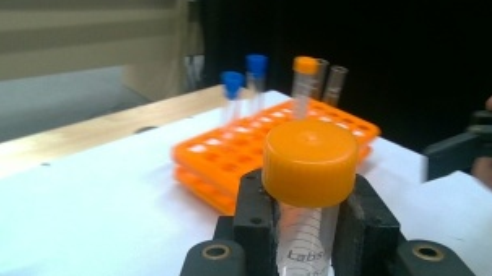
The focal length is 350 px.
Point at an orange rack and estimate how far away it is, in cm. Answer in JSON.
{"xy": [218, 156], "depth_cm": 34.0}
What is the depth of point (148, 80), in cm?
199.8
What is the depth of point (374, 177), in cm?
44.0
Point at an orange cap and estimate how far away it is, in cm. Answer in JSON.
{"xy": [310, 148], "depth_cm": 8.6}
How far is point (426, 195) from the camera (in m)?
0.42
